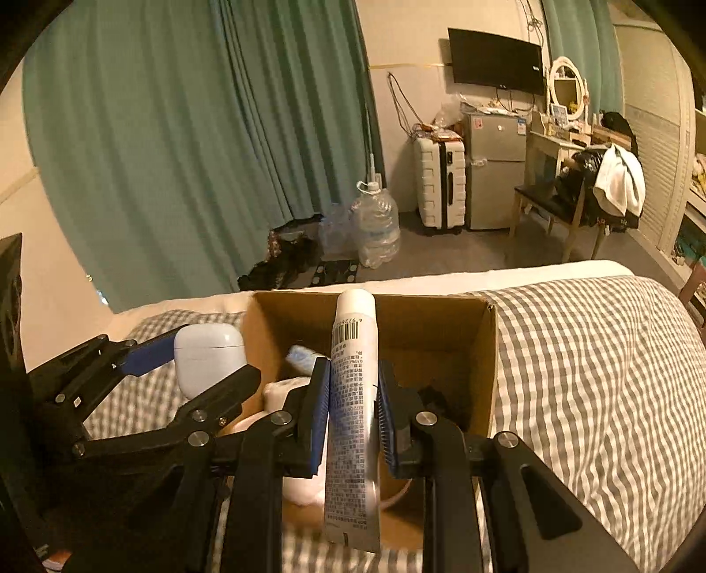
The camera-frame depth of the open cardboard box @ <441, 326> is 23.7 centimeters.
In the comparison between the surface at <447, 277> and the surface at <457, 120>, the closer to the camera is the surface at <447, 277>.
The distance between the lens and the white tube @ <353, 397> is 10.1 centimeters.
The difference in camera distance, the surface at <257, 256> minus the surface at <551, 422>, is 151.7 centimeters.
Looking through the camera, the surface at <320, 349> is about 32.1 centimeters away.
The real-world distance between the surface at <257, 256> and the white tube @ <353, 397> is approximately 177.4 centimeters.
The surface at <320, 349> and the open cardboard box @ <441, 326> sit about 15.1 centimeters from each other.
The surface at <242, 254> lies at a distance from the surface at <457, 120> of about 163.1 centimeters.
